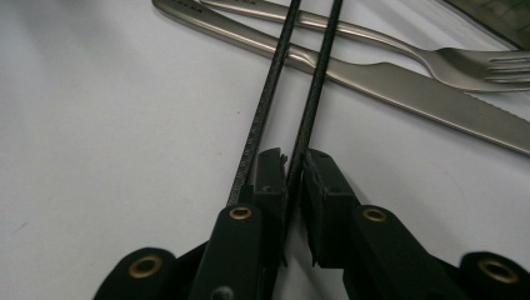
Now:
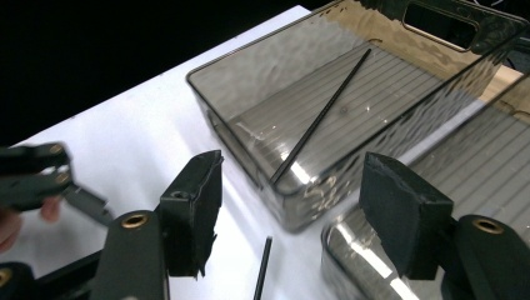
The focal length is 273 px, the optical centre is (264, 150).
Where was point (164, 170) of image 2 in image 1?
out of view
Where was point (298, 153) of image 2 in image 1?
out of view
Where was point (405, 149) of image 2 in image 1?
out of view
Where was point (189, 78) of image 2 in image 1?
out of view
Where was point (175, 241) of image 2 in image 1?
on the gripper
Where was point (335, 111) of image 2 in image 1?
out of view
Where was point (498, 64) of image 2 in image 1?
out of view
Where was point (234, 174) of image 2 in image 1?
out of view
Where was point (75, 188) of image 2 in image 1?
moved
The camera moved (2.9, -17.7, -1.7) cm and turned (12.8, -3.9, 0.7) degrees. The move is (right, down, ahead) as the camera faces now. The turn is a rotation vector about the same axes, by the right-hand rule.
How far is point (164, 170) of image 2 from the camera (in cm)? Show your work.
In image 1: out of view, so can't triangulate
Depth: about 28.3 cm
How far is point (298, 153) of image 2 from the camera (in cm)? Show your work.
In image 1: out of view, so can't triangulate
Depth: about 27.0 cm
